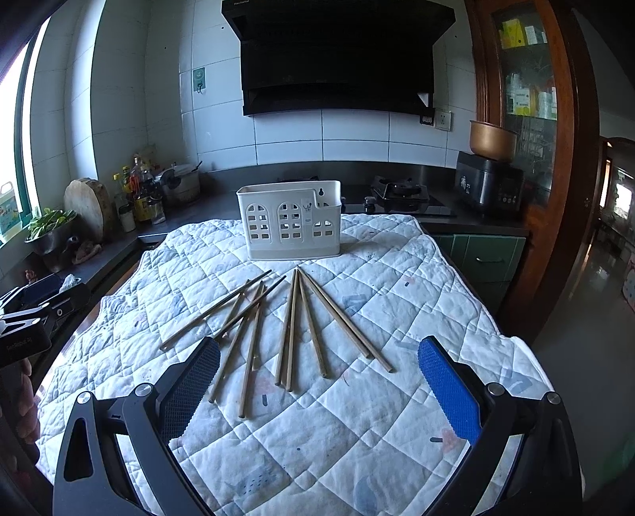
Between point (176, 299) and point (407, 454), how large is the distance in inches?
16.43

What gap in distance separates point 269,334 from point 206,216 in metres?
0.703

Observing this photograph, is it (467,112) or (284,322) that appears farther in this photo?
(467,112)

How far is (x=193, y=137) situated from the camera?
1.024 metres

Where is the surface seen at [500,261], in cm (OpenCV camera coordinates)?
(73.8, -3.6, 78.0)

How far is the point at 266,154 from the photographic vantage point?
110.0 cm

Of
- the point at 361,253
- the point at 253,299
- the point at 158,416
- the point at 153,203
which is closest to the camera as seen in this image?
the point at 158,416

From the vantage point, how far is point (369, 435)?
0.196 meters

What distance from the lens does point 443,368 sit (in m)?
0.081

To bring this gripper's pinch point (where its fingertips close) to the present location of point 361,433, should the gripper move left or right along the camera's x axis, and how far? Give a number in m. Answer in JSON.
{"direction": "right", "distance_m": 0.043}

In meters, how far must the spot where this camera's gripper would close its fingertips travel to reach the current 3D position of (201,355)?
0.063

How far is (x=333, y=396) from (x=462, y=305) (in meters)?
0.253

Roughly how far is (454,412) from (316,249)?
0.429 metres

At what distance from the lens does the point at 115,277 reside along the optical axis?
61.9 centimetres

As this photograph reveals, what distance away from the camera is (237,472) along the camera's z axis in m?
0.158

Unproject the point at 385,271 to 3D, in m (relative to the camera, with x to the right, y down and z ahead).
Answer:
(0.129, 0.002, 0.442)

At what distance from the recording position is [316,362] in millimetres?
279

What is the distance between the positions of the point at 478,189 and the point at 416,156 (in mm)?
436

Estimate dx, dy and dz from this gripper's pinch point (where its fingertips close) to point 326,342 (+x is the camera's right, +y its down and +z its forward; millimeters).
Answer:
(12, 57, 178)

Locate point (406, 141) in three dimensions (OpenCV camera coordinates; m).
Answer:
(0.452, -0.648, 1.045)

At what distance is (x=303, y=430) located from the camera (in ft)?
0.668

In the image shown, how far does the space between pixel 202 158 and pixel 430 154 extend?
46.83 inches

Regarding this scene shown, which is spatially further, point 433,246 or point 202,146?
point 202,146

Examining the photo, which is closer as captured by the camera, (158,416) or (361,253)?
(158,416)

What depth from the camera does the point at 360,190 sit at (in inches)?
41.13

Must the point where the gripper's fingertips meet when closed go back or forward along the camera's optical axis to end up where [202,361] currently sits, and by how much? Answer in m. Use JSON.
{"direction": "back", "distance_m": 0.039}

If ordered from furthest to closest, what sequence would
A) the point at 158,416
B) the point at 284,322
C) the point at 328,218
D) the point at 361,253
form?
the point at 361,253
the point at 328,218
the point at 284,322
the point at 158,416
